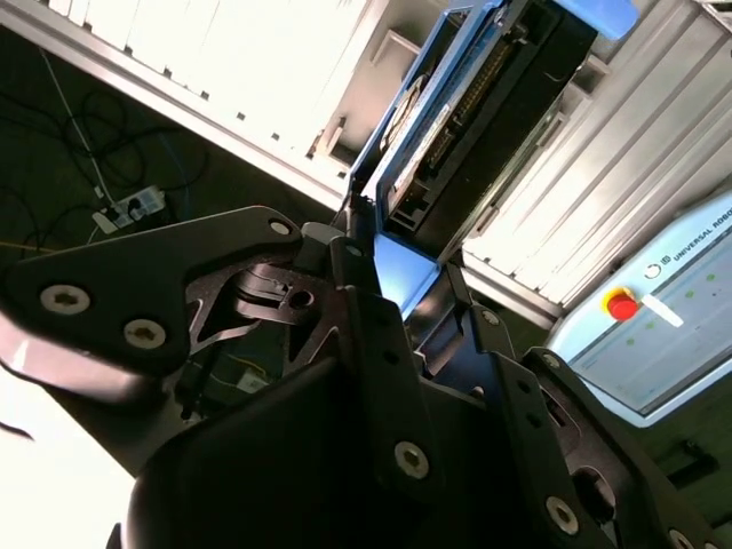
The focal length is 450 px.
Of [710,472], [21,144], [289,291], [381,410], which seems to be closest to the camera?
[381,410]

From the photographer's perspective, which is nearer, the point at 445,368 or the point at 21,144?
the point at 445,368

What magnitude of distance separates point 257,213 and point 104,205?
1506 mm

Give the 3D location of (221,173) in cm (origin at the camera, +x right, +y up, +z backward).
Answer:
(-42.1, 29.2, -132.9)

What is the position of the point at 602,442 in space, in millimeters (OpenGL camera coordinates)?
(52, -37, -98)

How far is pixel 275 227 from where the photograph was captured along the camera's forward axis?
0.108 meters

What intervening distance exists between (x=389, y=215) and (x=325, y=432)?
0.252 ft

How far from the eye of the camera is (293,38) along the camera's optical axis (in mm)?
425

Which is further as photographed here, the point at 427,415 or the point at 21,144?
the point at 21,144

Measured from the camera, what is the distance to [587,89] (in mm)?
407

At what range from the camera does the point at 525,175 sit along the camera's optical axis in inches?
19.11

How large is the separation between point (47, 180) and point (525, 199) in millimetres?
1424

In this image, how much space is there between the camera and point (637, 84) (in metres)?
0.440

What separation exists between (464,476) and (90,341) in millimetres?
61

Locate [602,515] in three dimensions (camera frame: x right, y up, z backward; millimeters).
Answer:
(49, -50, -93)

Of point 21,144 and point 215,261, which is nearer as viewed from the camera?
point 215,261

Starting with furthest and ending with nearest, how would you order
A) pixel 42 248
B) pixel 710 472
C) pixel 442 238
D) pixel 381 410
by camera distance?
pixel 710 472 → pixel 42 248 → pixel 442 238 → pixel 381 410

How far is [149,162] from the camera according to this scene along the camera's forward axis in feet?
4.319

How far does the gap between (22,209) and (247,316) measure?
1.660 meters

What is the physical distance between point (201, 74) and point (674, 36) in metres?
0.451

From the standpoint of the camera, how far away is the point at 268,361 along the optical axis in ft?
5.500

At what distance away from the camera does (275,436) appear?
0.217 feet

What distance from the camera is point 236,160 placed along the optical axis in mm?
1313
